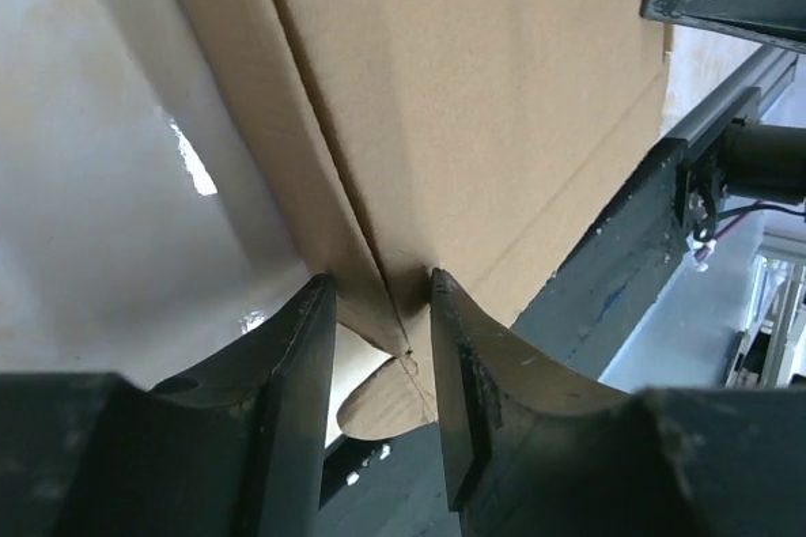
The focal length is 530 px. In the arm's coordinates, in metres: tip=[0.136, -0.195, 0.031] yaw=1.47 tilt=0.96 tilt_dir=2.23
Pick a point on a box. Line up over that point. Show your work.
Box: at (435, 59)
Going straight down, the gripper lands at: (381, 284)
Gap right in the image ≈ 0.010 m
Gap up in the image ≈ 0.060 m
Image right, in the arm's axes = (cos(yaw), sin(yaw)) = (cos(1.47), sin(1.47)) = (0.101, 0.995)
Image up, in the arm's axes = (-sin(yaw), cos(yaw)) = (-0.995, 0.101)
Move = gap right × image right + gap up × image up = 0.010 × (0.101, 0.995) + 0.060 × (-0.995, 0.101) = (-0.059, 0.016) m
New position = tip + move = (0.136, -0.195) + (-0.059, 0.016) = (0.077, -0.179) m
Length of the move = √((-0.059)² + 0.016²) = 0.061 m
Lined up before moving (within 0.02 m)? 0.061 ≥ 0.02, so no
